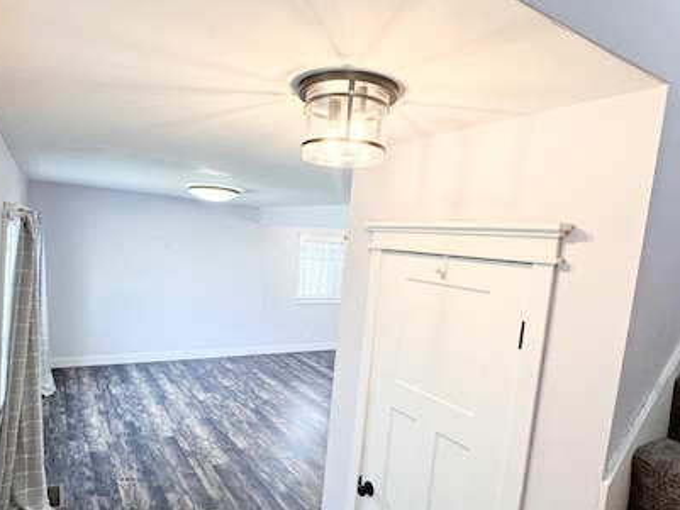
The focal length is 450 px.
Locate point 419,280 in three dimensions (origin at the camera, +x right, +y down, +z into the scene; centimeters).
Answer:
(30, 11, 179)

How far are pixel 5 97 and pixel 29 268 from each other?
1.60 m

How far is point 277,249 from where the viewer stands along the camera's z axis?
7215mm

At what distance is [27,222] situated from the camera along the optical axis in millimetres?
2727

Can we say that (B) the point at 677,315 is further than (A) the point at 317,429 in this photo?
No

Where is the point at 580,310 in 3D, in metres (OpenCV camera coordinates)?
(0.65, 0.16, 1.30)

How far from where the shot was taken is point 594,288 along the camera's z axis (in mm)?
1270

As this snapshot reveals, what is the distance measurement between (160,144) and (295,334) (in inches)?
221

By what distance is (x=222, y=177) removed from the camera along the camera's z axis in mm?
3397

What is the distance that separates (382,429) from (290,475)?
7.00ft

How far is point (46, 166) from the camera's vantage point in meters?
3.52

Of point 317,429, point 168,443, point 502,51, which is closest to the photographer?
point 502,51

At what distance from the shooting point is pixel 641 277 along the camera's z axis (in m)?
1.21

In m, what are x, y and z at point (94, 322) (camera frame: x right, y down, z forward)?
(-3.31, 0.92, 5.71)

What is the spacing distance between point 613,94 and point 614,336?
62 centimetres

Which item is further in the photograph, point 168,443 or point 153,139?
point 168,443

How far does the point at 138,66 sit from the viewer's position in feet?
4.07

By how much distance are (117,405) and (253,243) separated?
3.15m

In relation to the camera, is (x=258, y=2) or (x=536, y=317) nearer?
(x=258, y=2)

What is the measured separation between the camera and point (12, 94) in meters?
1.54

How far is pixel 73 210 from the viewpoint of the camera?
18.0 ft

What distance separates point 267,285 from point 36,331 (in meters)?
4.44

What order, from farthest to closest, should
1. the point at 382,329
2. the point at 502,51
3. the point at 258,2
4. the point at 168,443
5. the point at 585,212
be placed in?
the point at 168,443 > the point at 382,329 > the point at 585,212 > the point at 502,51 > the point at 258,2
